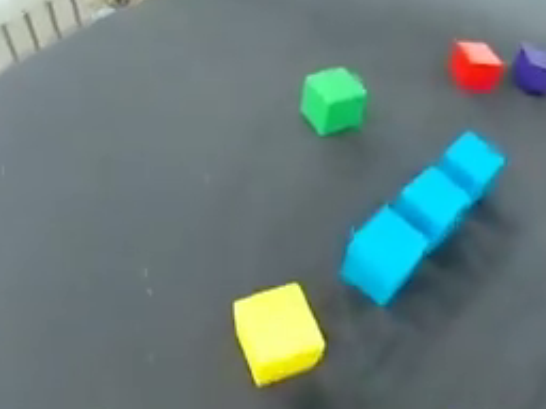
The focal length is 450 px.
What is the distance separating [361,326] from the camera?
0.702 ft

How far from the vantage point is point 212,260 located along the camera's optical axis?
0.765 feet

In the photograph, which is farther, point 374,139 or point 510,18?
point 510,18

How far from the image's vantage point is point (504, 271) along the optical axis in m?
0.24

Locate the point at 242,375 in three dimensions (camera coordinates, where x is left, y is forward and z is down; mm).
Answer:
(15, 197, 79)

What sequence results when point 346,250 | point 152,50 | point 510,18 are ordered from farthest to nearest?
point 510,18
point 152,50
point 346,250

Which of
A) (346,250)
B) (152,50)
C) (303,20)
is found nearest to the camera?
(346,250)

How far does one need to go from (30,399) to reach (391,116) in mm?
285

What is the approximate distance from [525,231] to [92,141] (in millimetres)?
288

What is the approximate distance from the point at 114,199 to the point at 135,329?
8.4 centimetres

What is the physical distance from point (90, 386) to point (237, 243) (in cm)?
10.6

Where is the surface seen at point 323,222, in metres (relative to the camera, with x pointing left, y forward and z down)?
(-0.028, 0.250, 0.010)

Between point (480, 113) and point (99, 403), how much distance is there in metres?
0.32

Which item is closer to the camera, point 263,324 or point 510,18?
point 263,324

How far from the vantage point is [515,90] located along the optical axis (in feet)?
1.13

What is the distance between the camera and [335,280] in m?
0.23

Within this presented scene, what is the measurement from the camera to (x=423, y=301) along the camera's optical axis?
0.734 ft

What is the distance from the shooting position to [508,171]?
0.28m

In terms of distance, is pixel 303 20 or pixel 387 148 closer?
pixel 387 148

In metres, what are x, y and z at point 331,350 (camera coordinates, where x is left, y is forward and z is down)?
(-0.028, 0.206, 0.069)

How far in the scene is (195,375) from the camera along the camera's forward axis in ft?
0.64

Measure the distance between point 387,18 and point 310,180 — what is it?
227 mm

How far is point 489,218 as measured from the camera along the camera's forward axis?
10.21 inches
